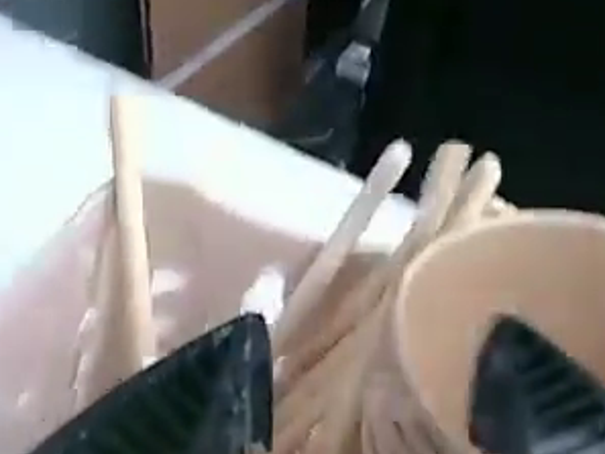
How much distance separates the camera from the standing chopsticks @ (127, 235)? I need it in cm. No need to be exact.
19cm

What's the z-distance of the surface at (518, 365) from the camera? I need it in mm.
118mm

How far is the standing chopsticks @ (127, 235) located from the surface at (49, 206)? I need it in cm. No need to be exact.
23cm

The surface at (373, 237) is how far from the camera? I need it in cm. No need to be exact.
43cm

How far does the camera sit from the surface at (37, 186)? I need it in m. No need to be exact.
0.42m

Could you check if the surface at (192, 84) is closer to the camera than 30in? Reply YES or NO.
NO

